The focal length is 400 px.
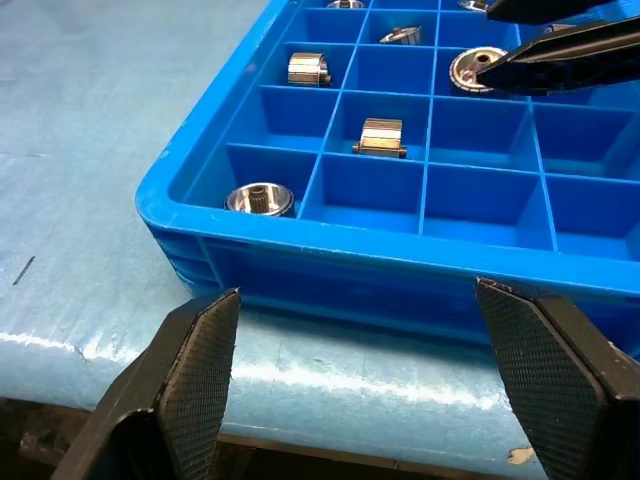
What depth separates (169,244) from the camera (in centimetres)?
15.8

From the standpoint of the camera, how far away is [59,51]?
0.362 metres

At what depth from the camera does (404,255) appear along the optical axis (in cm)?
13.0

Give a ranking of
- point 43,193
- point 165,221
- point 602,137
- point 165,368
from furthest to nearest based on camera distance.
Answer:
1. point 43,193
2. point 602,137
3. point 165,221
4. point 165,368

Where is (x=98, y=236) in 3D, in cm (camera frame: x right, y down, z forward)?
(-12.5, -0.6, 22.2)

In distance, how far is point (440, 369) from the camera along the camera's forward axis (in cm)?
16.7

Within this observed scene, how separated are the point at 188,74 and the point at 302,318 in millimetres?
243

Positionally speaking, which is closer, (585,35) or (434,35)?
(585,35)

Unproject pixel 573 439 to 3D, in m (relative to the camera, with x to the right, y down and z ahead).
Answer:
(0.044, 0.033, 0.067)

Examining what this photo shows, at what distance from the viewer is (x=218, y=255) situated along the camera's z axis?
0.516ft

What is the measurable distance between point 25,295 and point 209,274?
0.362 feet

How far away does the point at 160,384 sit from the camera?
0.064 meters

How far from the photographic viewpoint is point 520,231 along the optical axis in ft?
0.641

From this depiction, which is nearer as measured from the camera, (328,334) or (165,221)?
(165,221)

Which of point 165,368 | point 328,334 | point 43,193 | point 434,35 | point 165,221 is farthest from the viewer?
point 434,35

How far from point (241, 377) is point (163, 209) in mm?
79

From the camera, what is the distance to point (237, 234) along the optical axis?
14.1 cm

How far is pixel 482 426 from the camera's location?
0.154 m

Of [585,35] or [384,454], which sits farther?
[585,35]

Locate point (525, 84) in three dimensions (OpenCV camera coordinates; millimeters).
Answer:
(114, -89, 214)

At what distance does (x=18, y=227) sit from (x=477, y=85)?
28.7 cm

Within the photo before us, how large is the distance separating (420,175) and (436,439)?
119 millimetres

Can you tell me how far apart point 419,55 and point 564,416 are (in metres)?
0.246
